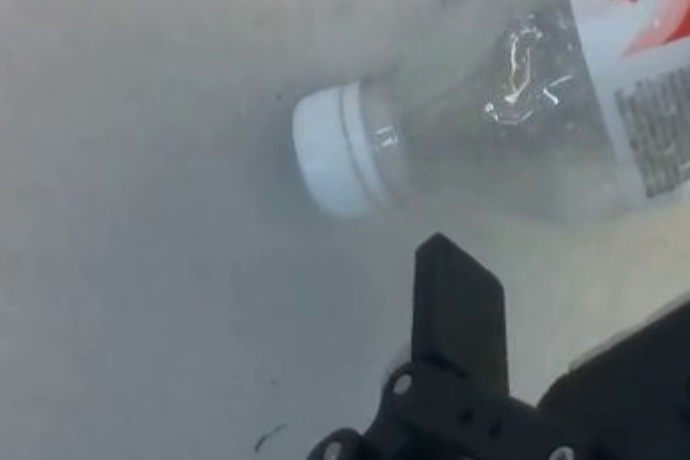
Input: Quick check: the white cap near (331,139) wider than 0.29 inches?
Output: Yes
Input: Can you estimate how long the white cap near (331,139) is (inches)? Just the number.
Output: 1.2
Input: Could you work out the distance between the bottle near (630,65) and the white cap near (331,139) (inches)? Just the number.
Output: 2.9
